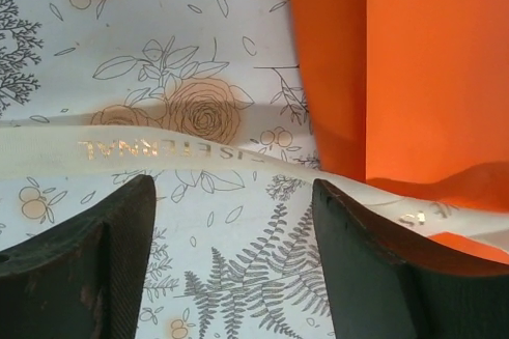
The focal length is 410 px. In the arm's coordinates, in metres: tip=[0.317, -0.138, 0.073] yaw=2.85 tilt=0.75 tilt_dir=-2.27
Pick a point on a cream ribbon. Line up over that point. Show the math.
Cream ribbon: at (26, 149)
Going straight down, the gripper lands at: (191, 149)
Error right in the picture ≈ -0.076 m
Error up in the picture ≈ 0.006 m
Picture right, in the arm's axes = (cos(yaw), sin(yaw)) = (cos(2.85), sin(2.85)) = (-0.958, 0.287)
Picture up, in the arm's axes = (-sin(yaw), cos(yaw)) = (-0.287, -0.958)
Move = error right × picture right + error up × picture up = -0.076 × (-0.958, 0.287) + 0.006 × (-0.287, -0.958) = (0.071, -0.028) m
Target = tip + move = (0.317, -0.138) + (0.071, -0.028) = (0.388, -0.166) m
Length of the move = √(0.071² + (-0.028)²) = 0.076 m
Lined up before moving (within 0.02 m)? 0.076 ≥ 0.02, so no
